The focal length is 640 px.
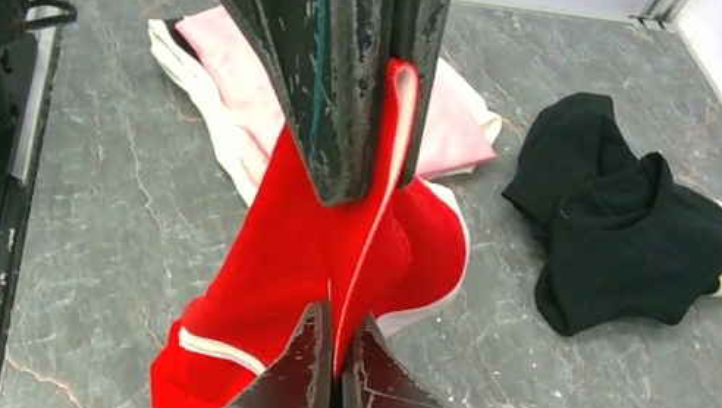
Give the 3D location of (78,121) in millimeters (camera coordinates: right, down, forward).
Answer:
(-223, -65, 499)

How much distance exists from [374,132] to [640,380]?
1.493 ft

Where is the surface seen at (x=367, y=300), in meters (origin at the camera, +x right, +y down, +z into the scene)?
(0.001, 0.019, 0.123)

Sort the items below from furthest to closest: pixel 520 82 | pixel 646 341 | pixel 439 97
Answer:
pixel 520 82
pixel 439 97
pixel 646 341

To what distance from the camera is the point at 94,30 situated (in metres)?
0.564

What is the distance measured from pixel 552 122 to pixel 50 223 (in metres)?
0.412

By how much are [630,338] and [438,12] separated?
1.553 feet

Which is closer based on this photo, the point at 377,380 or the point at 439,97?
the point at 377,380

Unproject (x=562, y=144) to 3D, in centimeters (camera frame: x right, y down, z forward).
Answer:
(16.7, -4.9, 53.2)

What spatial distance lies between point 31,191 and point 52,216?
0.034 metres

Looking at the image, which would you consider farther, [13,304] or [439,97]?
[439,97]

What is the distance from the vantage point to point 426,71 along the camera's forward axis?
0.099 metres

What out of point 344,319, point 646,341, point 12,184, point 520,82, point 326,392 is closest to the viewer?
point 326,392

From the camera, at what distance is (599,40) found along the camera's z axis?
0.756 m

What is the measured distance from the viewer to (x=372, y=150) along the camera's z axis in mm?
104

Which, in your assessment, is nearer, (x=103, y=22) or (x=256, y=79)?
(x=256, y=79)

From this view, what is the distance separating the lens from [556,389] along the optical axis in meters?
0.456

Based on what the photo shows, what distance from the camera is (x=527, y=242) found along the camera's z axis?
0.536 meters

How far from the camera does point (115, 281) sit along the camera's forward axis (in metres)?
0.423

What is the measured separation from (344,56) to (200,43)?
473mm

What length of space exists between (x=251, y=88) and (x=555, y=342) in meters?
0.314

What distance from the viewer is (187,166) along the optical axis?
49.7 cm

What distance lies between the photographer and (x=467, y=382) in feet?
1.449
